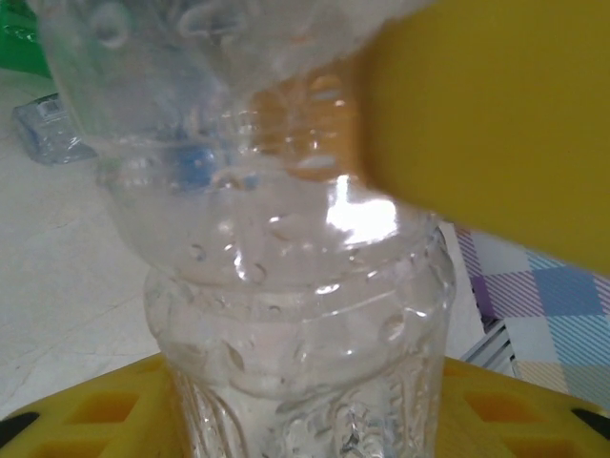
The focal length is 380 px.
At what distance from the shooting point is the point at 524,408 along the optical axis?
67 millimetres

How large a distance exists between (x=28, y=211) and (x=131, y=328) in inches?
4.94

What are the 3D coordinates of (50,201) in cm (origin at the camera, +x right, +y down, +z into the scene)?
(-20.5, -2.3, 30.5)

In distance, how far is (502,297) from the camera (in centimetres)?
72.1

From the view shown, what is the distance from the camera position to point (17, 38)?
0.270m

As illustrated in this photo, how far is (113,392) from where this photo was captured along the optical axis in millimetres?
69

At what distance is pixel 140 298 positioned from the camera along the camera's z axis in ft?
1.095

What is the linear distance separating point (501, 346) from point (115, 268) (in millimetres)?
691

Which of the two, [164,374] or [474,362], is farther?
[474,362]

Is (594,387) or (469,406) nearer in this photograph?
(469,406)

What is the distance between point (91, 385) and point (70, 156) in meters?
0.278

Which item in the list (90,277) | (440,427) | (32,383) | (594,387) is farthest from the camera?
(594,387)

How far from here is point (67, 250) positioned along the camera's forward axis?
30.6 centimetres

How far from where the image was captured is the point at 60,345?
29.0 centimetres

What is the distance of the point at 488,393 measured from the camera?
0.070 m

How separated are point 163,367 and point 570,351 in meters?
0.789

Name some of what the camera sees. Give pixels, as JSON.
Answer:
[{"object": "clear bottle", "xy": [287, 315]}]

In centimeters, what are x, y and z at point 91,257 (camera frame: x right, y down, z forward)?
(-17.6, 2.3, 31.6)
